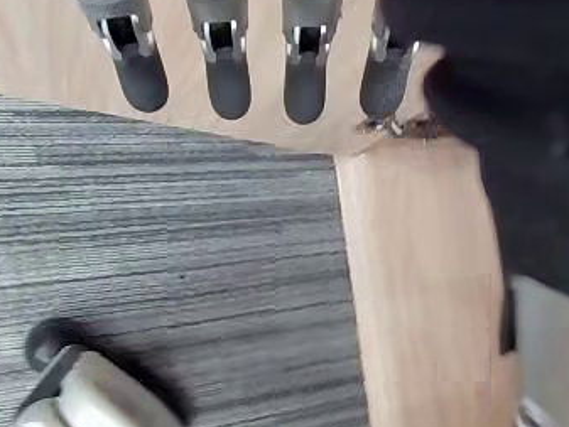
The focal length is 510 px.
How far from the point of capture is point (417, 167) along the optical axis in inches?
25.14

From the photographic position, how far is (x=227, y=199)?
0.628 meters

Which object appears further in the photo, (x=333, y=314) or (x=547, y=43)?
(x=333, y=314)

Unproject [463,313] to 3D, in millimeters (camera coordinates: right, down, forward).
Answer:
(219, 121, 624)

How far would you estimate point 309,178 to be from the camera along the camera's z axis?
2.194 ft

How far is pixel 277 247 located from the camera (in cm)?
63.7

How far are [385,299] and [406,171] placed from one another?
0.160m

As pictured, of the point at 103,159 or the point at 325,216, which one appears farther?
the point at 325,216

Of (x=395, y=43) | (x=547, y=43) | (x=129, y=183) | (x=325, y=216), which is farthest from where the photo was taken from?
(x=325, y=216)

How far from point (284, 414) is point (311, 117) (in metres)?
0.493

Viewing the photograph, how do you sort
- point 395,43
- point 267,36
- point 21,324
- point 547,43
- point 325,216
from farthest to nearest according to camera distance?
point 325,216
point 21,324
point 267,36
point 395,43
point 547,43

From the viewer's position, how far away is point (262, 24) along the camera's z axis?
372mm

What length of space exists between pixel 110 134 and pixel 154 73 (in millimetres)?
471

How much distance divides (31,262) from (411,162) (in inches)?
17.74

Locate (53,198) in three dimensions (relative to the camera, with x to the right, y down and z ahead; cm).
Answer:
(-25.4, -1.7, 56.8)

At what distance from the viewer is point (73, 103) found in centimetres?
53.0

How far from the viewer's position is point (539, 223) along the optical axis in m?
0.056

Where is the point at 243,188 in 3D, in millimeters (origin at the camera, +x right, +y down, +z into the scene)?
(-50, -32, 638)

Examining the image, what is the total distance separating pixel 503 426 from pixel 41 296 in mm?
548

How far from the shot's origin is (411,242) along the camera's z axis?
0.618 metres

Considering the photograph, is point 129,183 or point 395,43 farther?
point 129,183

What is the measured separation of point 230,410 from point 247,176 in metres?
0.277

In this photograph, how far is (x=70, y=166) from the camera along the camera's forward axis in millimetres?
579
